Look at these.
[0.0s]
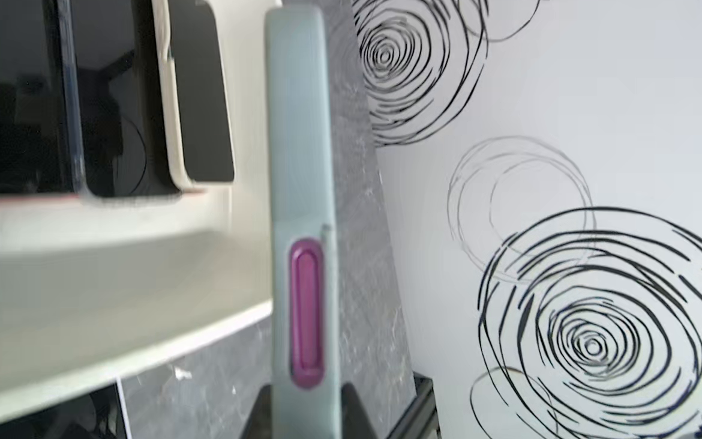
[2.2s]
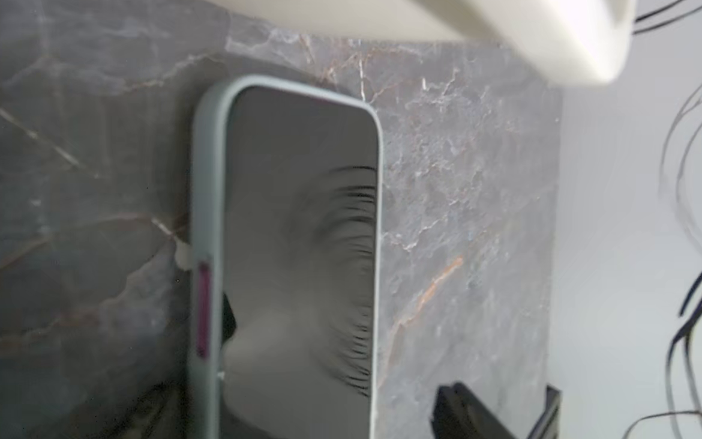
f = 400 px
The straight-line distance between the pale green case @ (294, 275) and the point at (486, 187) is 18.1 centimetres.
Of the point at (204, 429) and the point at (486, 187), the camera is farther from the point at (486, 187).
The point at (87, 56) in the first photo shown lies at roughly 22.1 centimetres from the camera.
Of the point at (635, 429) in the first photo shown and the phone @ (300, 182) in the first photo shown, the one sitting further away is the point at (635, 429) in the first photo shown.
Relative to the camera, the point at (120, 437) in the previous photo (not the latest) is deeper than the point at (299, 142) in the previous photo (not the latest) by 18.1 centimetres.
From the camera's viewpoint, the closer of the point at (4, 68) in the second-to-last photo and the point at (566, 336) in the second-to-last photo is the point at (4, 68) in the second-to-last photo.
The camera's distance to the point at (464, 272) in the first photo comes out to 67.0 centimetres.
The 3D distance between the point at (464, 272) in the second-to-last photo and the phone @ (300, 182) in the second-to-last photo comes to 63.9 centimetres.
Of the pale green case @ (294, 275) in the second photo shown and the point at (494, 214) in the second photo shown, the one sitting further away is the point at (494, 214) in the second photo shown.
